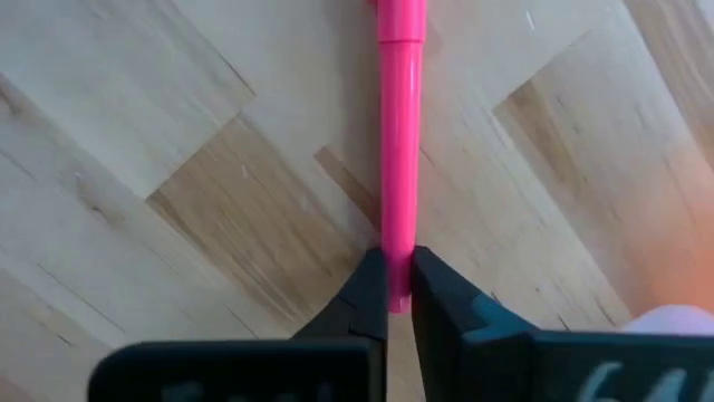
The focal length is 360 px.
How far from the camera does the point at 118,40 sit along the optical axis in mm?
84

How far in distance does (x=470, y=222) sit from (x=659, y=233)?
0.06m

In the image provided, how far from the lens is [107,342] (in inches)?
4.22

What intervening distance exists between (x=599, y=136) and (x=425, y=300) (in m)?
0.07

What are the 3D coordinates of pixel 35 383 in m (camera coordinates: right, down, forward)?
(-0.100, 0.055, 0.109)

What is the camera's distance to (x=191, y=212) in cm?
9.8

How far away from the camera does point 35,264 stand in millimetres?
98

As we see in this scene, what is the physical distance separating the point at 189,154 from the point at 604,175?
11.7cm

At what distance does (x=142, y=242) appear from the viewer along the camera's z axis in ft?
0.33

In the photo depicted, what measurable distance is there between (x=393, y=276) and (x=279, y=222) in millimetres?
35

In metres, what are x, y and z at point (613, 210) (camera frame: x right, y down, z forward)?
(0.076, 0.002, 0.109)

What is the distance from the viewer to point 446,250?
0.356 feet

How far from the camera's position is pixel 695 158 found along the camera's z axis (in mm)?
107

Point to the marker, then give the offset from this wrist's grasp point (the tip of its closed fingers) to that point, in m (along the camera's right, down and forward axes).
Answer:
[398,133], offset (-0.002, -0.036, -0.020)

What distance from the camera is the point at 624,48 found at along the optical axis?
0.10m
